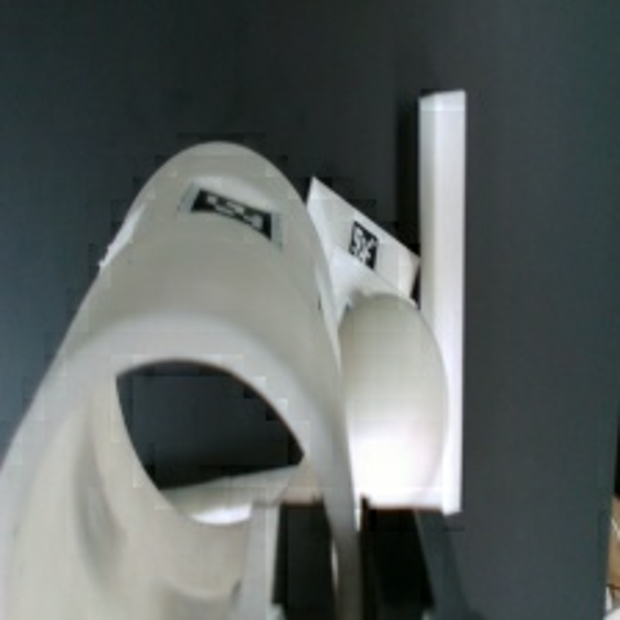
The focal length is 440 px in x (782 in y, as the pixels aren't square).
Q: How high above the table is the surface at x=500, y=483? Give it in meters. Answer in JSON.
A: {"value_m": 0.000}
